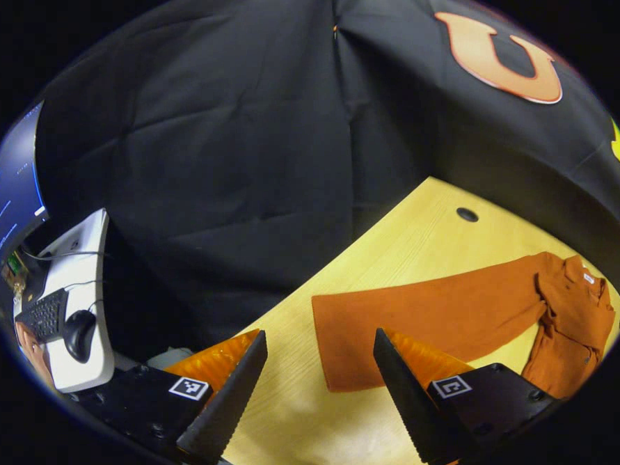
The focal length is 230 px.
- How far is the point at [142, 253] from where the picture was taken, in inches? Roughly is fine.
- The camera is 22in from the point at [142, 253].
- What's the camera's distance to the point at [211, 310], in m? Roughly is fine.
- That's 0.83m.
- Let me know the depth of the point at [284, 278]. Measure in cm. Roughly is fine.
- Approximately 81cm.
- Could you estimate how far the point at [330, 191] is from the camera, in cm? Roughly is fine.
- I'd say 62cm.
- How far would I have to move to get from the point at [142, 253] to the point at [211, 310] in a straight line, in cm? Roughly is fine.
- About 42cm, straight-line.
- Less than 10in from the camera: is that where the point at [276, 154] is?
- No.
